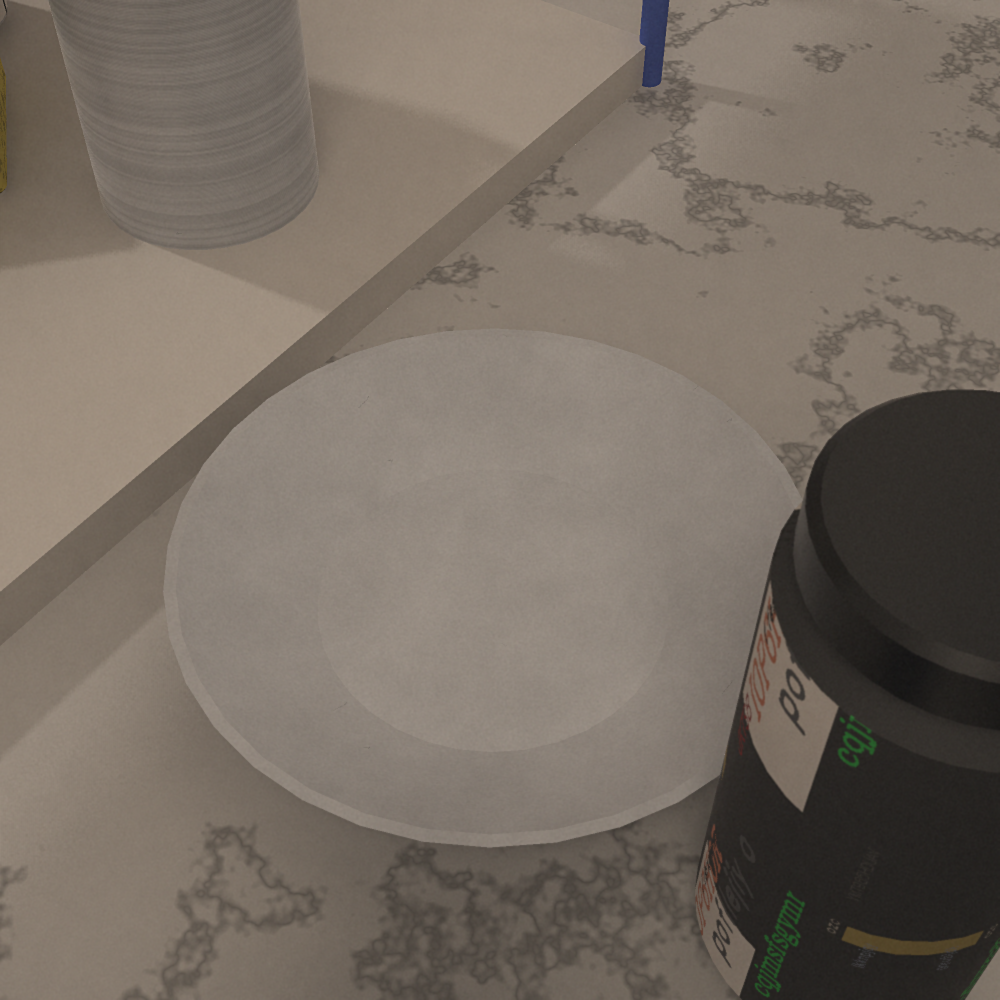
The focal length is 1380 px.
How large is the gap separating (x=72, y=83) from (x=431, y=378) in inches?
5.49

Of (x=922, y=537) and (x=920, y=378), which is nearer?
(x=922, y=537)

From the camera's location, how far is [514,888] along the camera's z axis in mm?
311

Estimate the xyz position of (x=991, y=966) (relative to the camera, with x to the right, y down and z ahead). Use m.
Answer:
(0.106, 0.101, 0.299)

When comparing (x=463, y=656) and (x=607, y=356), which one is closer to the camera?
(x=463, y=656)

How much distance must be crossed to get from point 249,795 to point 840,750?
0.536 feet

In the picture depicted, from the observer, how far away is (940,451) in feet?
0.692

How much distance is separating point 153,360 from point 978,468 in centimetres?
25.9

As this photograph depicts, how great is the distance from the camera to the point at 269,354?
40.1 cm

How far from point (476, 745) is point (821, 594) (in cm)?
14.6

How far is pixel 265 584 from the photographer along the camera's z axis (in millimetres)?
354

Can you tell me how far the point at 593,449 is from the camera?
1.269 feet

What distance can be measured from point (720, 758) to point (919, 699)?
4.47 inches

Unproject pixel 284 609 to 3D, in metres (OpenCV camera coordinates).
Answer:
(-0.055, 0.028, 0.352)

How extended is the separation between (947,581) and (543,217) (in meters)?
0.299

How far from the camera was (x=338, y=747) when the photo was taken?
32.0 cm

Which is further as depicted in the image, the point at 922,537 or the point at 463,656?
the point at 463,656

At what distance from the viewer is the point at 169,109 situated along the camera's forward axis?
1.293 feet

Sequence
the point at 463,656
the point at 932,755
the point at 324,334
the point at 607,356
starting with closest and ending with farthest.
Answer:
the point at 932,755 < the point at 463,656 < the point at 607,356 < the point at 324,334

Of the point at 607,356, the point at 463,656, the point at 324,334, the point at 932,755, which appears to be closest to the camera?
the point at 932,755

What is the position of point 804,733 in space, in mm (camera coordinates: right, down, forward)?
(48, 36, 216)

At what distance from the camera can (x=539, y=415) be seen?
15.41 inches

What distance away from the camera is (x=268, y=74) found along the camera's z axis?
401 mm
